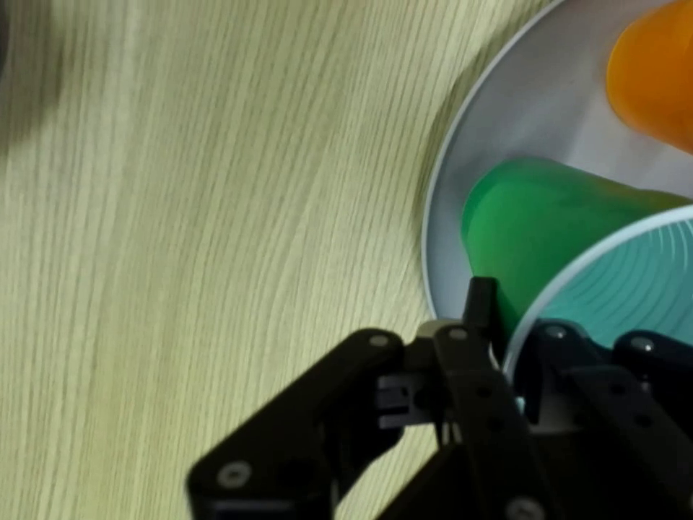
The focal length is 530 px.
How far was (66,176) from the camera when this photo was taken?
26.4 centimetres

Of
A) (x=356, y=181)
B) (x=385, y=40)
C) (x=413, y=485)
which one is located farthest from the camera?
(x=356, y=181)

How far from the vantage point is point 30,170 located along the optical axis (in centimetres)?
26.3

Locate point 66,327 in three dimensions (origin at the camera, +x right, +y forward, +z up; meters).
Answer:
(-0.145, 0.291, -0.035)

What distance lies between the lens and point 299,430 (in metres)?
0.10

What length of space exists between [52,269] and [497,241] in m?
0.22

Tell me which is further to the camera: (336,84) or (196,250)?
(196,250)

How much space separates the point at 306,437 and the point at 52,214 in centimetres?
22.8

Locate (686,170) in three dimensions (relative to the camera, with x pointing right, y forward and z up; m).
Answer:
(0.175, 0.259, 0.046)

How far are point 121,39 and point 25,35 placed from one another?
40mm

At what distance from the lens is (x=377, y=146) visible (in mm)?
258

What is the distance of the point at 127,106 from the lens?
0.25 m

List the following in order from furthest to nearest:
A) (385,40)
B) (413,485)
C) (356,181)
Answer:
1. (356,181)
2. (385,40)
3. (413,485)

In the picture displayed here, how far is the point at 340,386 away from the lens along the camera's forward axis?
10.7 cm

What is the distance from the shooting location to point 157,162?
26.2 centimetres

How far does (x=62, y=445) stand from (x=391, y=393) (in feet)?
0.92

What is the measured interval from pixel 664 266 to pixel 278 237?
0.576 ft

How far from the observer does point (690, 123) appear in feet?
0.55

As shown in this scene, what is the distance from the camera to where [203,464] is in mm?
90

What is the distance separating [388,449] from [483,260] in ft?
0.28

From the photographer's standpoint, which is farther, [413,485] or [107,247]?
[107,247]

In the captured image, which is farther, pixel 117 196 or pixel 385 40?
pixel 117 196

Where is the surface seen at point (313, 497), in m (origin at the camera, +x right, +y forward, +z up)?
(-0.005, 0.087, -0.039)
